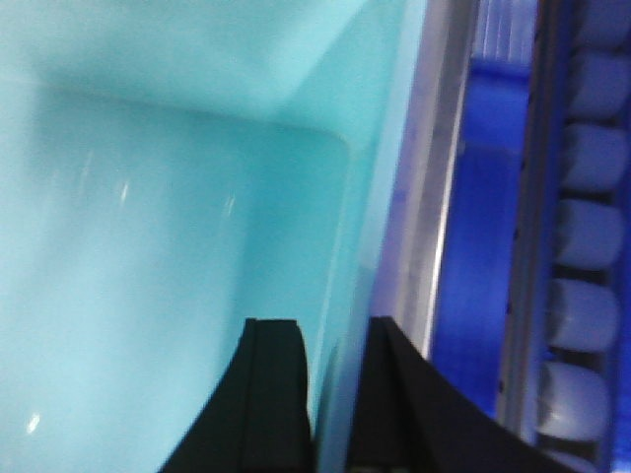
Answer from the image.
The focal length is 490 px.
Let me know the depth of pixel (x=90, y=296). Use millimeters. No need to be exact.

roughly 198mm

is the camera less than 110mm away from pixel (x=350, y=212)
Answer yes or no.

no

Distance of pixel (x=333, y=199) from the lens? Use millimeters. No need to be exact.

roughly 224mm

How far into the scene is pixel (x=182, y=235), counting from the camera? Use millimeters. No need to be exact.

roughly 203mm

Report the depth value at pixel (x=227, y=211). Use millimeters. No need to be exact.

roughly 208mm

What's the depth of pixel (x=338, y=282) in this frame? Use millimeters. No need to be exact.

roughly 211mm

What's the spatial distance between pixel (x=227, y=211) and pixel (x=333, y=199)? Use millimeters. No need to be exact.

roughly 49mm

